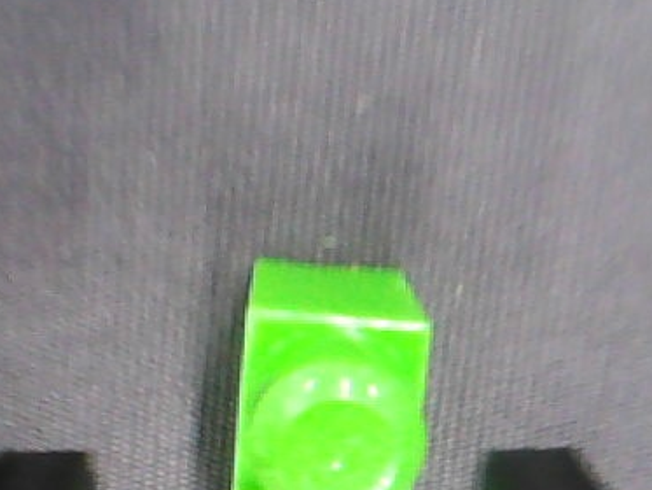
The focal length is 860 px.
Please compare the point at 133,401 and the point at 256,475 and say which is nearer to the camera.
the point at 256,475
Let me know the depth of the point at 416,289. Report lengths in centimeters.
17.5 centimeters
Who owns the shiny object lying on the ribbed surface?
Can't tell from the photo.
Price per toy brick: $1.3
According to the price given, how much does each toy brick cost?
Each toy brick costs $1.3.
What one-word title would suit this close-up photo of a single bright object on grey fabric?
Block
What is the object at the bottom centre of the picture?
It is a shiny green block with a round raised part on it.
